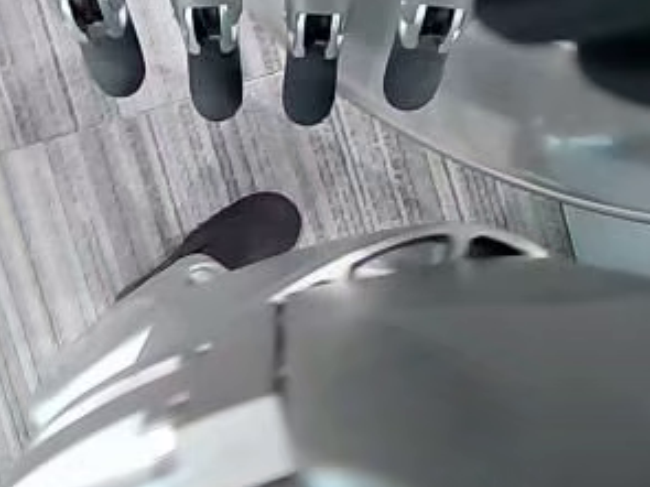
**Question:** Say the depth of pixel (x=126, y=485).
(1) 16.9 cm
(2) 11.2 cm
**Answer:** (2) 11.2 cm

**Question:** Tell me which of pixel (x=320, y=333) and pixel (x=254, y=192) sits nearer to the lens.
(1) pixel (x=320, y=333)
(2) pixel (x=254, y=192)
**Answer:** (1) pixel (x=320, y=333)

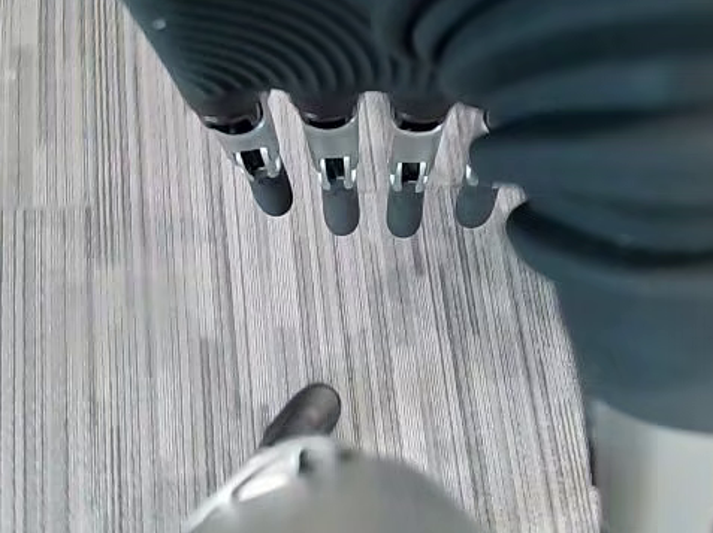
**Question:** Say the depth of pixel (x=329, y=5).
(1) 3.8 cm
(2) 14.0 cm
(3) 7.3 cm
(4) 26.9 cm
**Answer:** (3) 7.3 cm

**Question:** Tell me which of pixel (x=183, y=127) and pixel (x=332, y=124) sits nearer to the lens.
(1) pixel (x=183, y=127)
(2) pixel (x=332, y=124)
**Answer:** (2) pixel (x=332, y=124)

